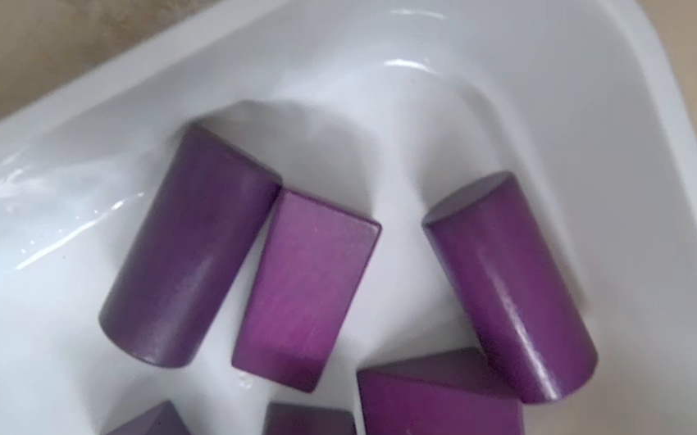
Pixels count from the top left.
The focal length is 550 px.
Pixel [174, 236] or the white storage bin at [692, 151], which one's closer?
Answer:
the white storage bin at [692, 151]
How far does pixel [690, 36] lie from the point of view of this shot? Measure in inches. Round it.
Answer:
7 in
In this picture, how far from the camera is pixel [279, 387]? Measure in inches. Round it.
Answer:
7 in
